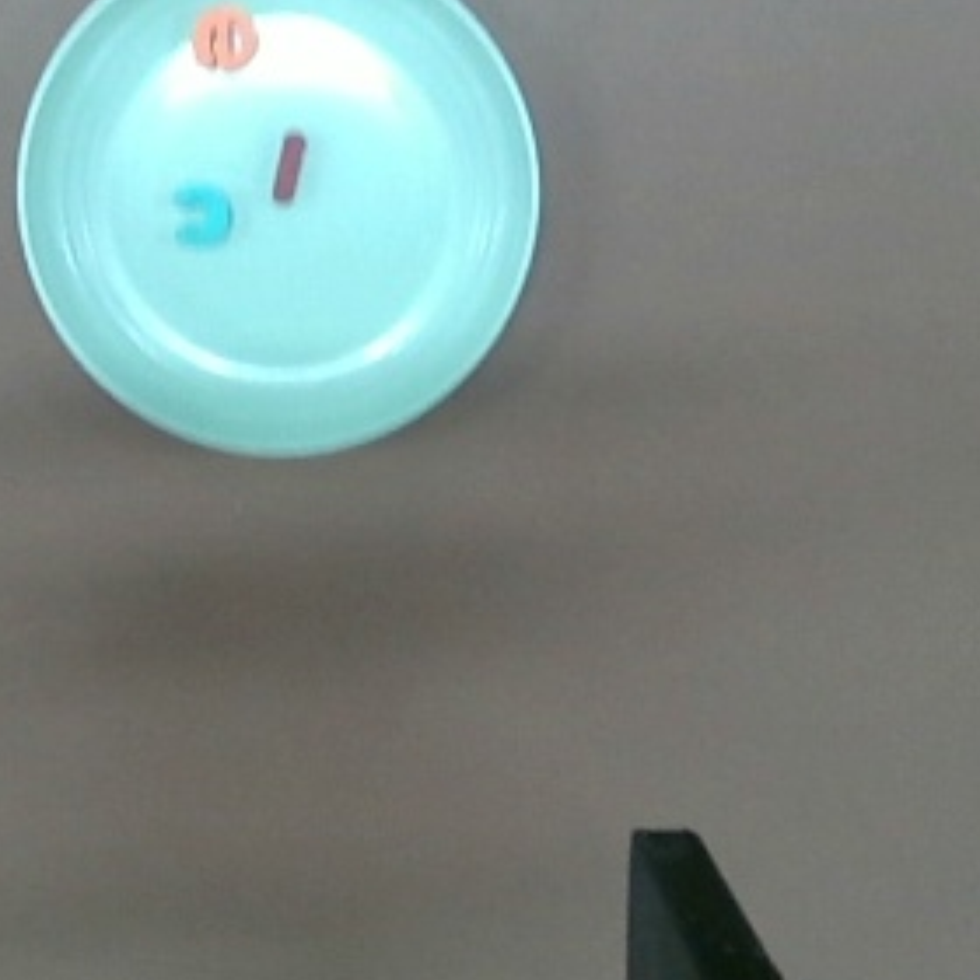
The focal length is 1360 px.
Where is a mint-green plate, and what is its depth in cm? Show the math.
Position in the image: (264, 323)
Edges: (19, 190), (537, 190)
Size in pixels = 537 - 19 = 518 px
Real size ≈ 19.6 cm
Distance = focal length × real size / size in pixels = 1360 × 19.6 / 518 = 51.5 cm
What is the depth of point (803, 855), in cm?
58.7
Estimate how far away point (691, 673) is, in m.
0.57
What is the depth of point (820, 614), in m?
0.57
